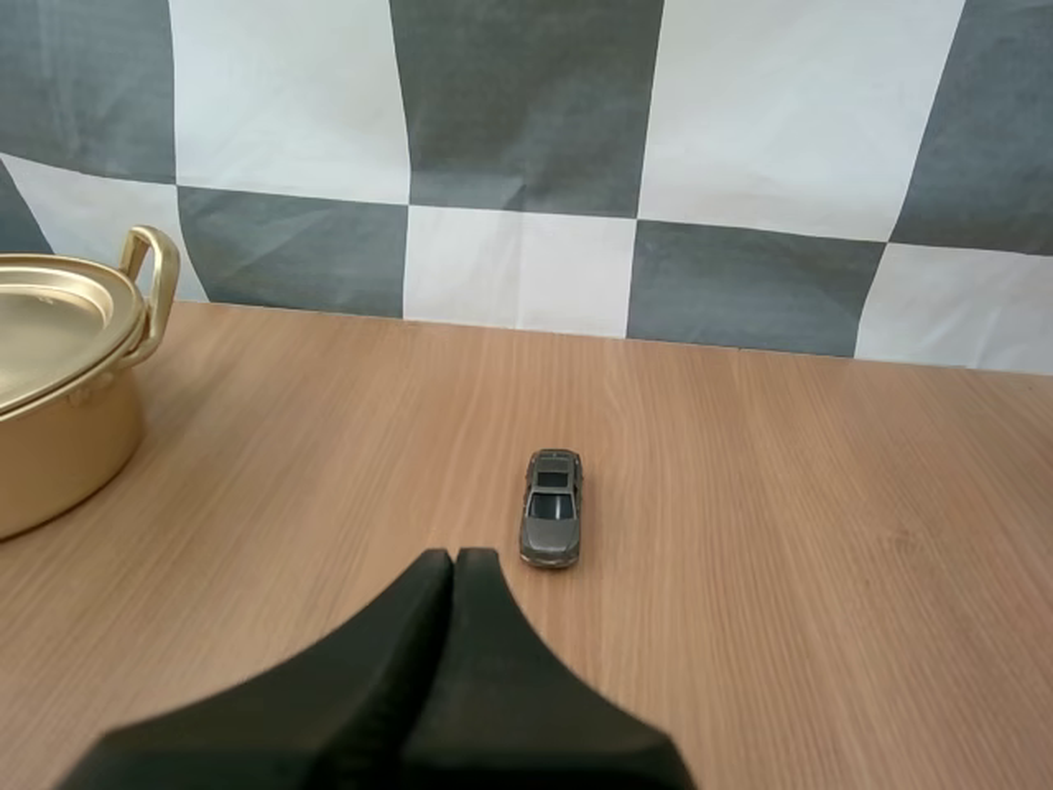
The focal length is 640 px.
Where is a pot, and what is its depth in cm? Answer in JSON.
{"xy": [78, 325], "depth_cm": 30.1}
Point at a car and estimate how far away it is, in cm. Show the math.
Position in the image: (550, 530)
Edge pixels: (523, 506), (579, 509)
Size in pixels = sqrt((579 - 523)^2 + (509 - 506)^2) = 56 px
Physical size: about 2.4 cm
Depth = focal length * physical size / size in pixels = 640 * 2.4 / 56 = 27.4 cm
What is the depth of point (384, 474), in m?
0.319
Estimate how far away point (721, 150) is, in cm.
38.9
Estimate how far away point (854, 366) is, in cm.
42.4
